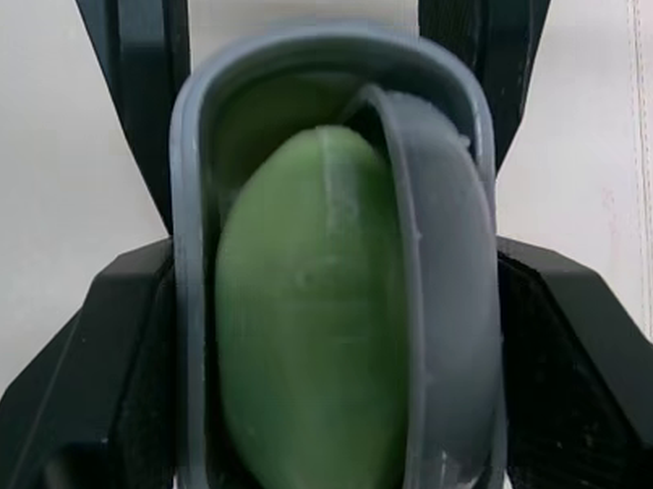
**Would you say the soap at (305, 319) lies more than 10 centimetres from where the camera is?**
No

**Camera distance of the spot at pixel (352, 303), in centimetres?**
Roughly 6.6 centimetres from the viewpoint.

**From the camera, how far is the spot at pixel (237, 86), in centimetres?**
8.1 centimetres, roughly.

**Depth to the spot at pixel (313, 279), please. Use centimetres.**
6.6 centimetres from the camera.

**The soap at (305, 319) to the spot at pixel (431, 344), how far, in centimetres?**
I'd say 1.3 centimetres.

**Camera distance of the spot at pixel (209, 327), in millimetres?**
Somewhere near 75 millimetres.

